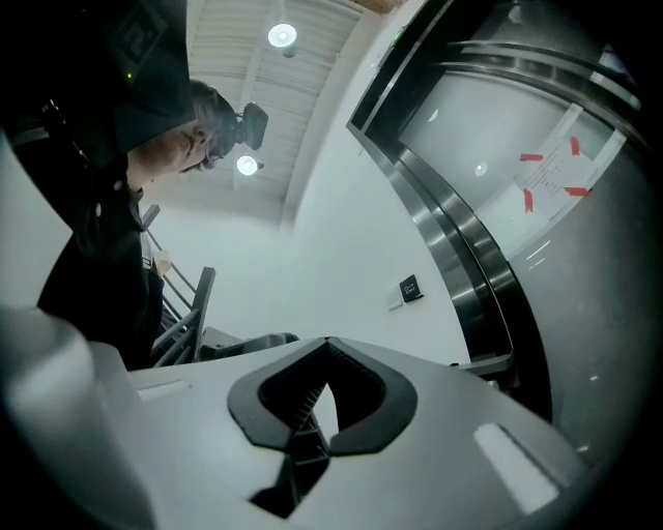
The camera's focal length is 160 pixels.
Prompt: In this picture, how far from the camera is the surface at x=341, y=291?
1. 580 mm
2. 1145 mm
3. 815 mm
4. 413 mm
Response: 2

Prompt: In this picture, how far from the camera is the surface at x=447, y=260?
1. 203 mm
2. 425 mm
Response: 2

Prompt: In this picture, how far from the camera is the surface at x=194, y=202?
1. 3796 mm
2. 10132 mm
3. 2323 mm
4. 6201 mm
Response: 1

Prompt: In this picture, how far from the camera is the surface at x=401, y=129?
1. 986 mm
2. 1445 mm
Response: 1

